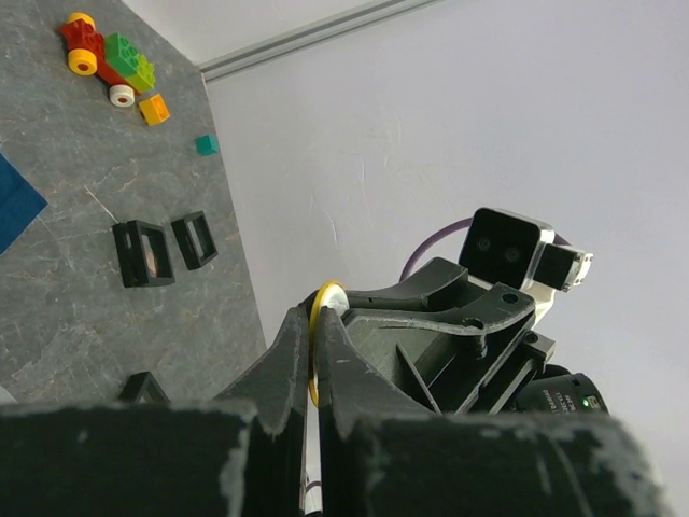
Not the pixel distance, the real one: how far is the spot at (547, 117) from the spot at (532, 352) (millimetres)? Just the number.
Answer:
675
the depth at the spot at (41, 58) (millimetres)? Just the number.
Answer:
431
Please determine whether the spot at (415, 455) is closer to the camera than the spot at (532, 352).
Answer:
yes
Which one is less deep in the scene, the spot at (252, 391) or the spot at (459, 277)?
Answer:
spot at (252, 391)
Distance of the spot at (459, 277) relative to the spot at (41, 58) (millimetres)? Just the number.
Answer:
446
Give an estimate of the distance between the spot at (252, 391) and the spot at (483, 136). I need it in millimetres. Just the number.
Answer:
806
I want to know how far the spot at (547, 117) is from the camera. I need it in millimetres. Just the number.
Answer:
795
